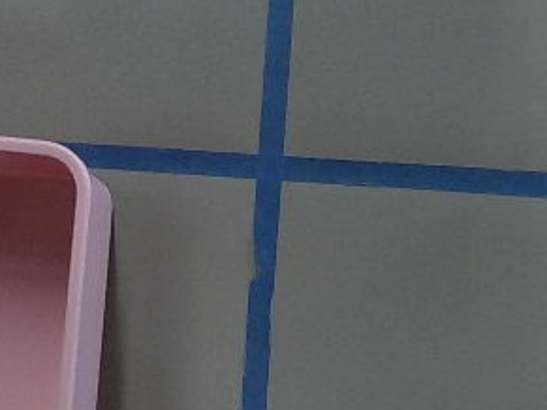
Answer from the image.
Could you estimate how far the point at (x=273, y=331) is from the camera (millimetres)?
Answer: roughly 358 mm
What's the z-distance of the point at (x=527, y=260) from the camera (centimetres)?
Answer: roughly 36.1 cm
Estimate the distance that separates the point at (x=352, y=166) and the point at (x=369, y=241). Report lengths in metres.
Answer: roughly 0.031 m
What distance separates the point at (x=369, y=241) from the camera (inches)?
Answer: roughly 14.1 in
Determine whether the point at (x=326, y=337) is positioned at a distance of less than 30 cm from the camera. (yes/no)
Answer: no
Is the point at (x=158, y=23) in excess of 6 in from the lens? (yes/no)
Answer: yes
